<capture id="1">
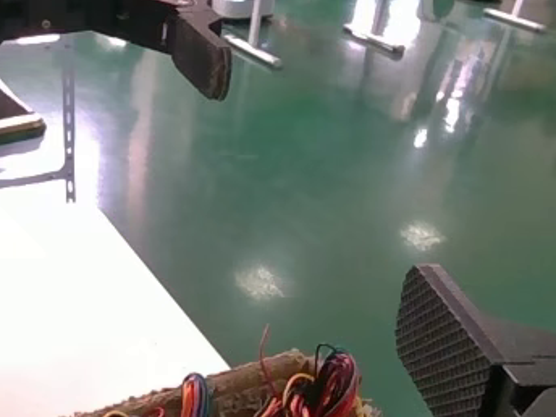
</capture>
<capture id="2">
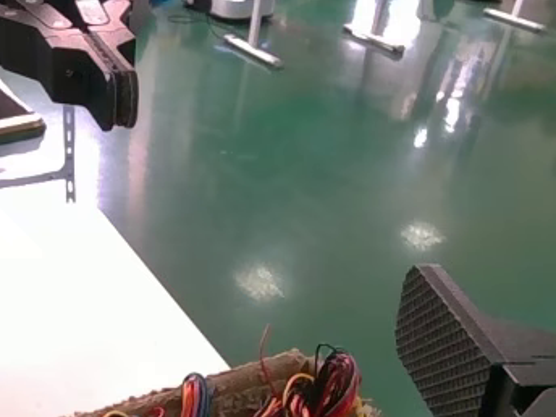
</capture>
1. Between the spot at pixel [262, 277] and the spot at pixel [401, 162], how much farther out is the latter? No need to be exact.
0.8 m.
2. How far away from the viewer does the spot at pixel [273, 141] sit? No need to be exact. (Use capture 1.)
3.0 m.
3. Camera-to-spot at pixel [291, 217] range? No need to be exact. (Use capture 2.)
2.5 m.
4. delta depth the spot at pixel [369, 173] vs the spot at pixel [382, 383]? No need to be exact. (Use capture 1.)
1.0 m.
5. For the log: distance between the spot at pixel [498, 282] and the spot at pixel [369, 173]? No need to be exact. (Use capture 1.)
0.7 m.
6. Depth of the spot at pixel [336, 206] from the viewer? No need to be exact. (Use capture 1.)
2.6 m.
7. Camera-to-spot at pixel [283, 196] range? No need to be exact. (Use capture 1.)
2.6 m.
